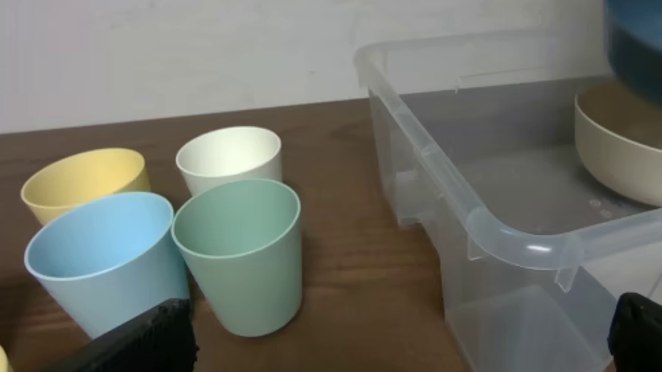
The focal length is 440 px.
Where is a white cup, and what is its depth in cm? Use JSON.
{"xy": [234, 155], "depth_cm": 36.5}
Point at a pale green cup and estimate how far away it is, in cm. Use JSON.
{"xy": [237, 223], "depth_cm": 30.8}
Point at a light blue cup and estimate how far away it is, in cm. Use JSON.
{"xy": [85, 249], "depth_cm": 27.8}
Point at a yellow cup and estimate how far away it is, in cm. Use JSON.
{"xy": [100, 172], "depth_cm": 33.6}
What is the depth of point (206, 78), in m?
0.57
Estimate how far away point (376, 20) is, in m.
0.56
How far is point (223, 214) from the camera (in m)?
0.30
